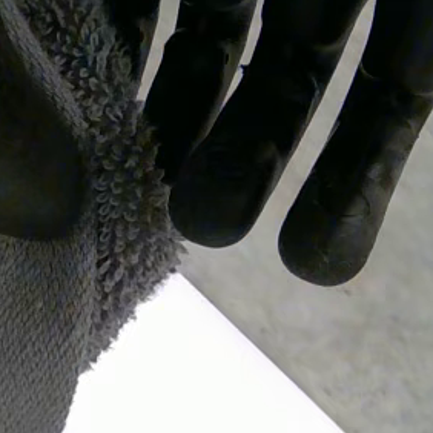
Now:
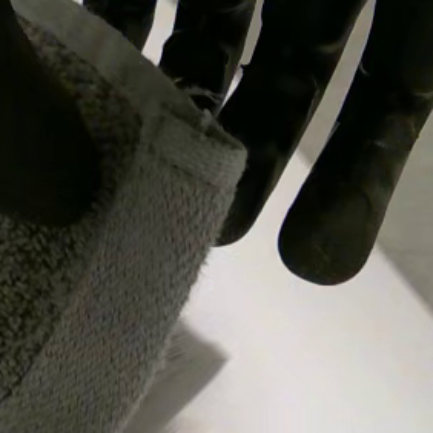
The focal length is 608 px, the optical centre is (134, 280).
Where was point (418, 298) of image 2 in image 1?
[280, 371]
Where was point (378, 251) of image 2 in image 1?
[240, 332]
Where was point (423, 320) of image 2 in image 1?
[289, 389]
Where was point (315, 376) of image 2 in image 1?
out of view
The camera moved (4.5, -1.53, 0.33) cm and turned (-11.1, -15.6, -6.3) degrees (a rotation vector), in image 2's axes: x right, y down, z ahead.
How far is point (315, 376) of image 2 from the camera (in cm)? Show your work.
Match in image 1: out of view, so can't triangulate
Depth by eye ≈ 41.9 cm
